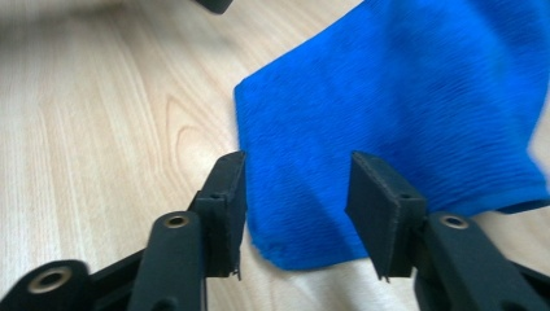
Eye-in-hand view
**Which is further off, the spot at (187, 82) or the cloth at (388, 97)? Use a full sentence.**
In terms of distance to the camera, between the spot at (187, 82) and the cloth at (388, 97) the larger belongs to the spot at (187, 82).

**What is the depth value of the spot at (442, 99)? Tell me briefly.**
The scene depth at the spot at (442, 99) is 121 millimeters.

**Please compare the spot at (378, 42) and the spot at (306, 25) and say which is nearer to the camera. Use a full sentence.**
Checking the spot at (378, 42) against the spot at (306, 25), the one with less depth is the spot at (378, 42).

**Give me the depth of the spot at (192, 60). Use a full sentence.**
Along the camera's viewing axis, the spot at (192, 60) is 206 millimeters out.

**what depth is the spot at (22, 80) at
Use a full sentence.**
Relative to the camera, the spot at (22, 80) sits at a depth of 201 millimeters.

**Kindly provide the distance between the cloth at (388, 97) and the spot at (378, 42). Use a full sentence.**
The Euclidean distance from the cloth at (388, 97) to the spot at (378, 42) measures 38 millimeters.

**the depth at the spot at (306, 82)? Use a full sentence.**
From the lens, the spot at (306, 82) is about 174 millimeters away.

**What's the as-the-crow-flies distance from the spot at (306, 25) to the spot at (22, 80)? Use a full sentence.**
The spot at (22, 80) lies at a distance from the spot at (306, 25) of about 214 millimeters.

